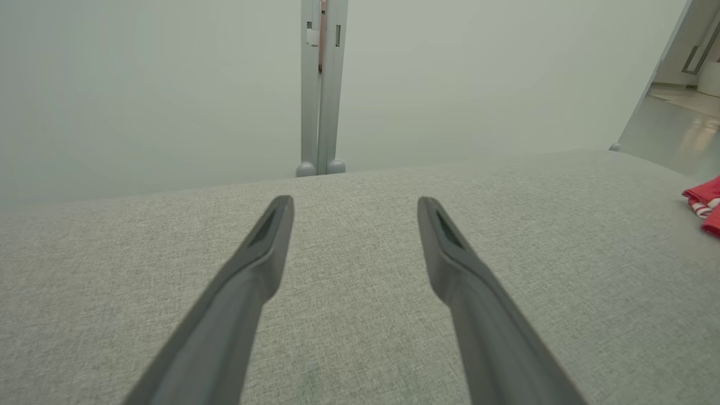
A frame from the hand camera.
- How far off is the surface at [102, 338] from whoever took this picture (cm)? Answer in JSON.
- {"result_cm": 15.4}
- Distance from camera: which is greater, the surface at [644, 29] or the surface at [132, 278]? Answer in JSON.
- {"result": "surface at [644, 29]"}
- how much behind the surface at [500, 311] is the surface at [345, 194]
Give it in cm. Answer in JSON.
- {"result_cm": 23.6}
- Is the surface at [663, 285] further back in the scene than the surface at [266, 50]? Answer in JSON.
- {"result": false}
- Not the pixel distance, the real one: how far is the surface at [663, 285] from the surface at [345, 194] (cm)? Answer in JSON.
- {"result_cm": 26.1}
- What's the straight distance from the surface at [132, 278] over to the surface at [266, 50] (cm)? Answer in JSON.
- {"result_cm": 43.6}
